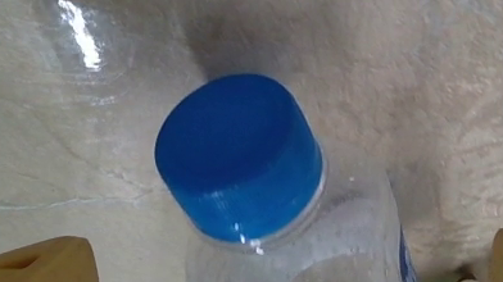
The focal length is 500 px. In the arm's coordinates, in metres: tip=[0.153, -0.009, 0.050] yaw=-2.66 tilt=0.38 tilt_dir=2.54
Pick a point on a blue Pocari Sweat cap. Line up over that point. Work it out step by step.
Blue Pocari Sweat cap: at (239, 160)
Spot straight below the gripper: (284, 235)
Offset right in the image ~ -0.007 m
Offset up in the image ~ 0.017 m
Image right, in the arm's axes = (cos(yaw), sin(yaw)) = (cos(-2.66), sin(-2.66)) = (-0.886, -0.463)
Image up, in the arm's axes = (-sin(yaw), cos(yaw)) = (0.463, -0.886)
Move = offset right * image right + offset up * image up = -0.007 * (-0.886, -0.463) + 0.017 * (0.463, -0.886) = (0.014, -0.012) m
Target = tip + move = (0.153, -0.009) + (0.014, -0.012) = (0.167, -0.021) m
Distance to move = sqrt(0.014**2 + (-0.012)**2) = 0.018 m
Already lined up (within 0.02 m)? 0.018 < 0.02, so yes
